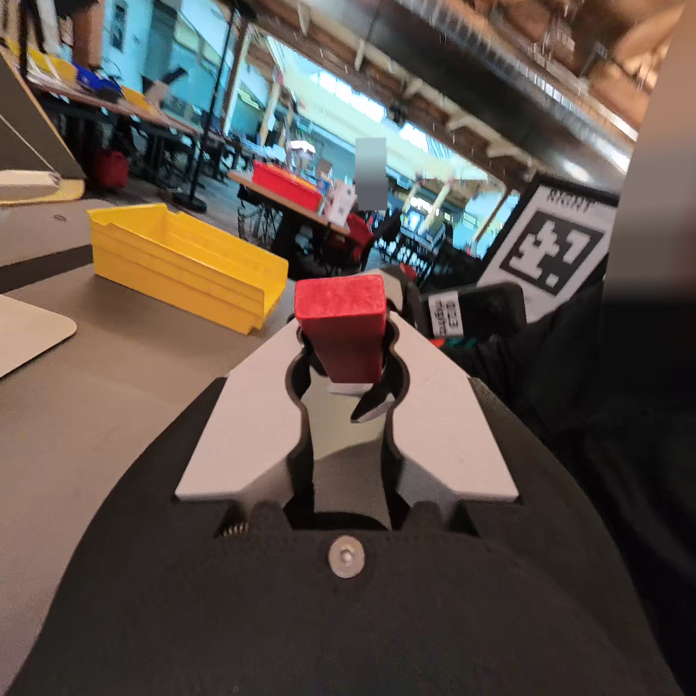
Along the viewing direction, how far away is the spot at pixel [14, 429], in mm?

269 mm.

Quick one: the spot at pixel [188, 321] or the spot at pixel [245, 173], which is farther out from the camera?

The spot at pixel [245, 173].

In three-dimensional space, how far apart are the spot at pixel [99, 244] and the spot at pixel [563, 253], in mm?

888 mm.

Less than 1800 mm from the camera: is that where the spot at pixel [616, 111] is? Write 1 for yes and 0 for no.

0

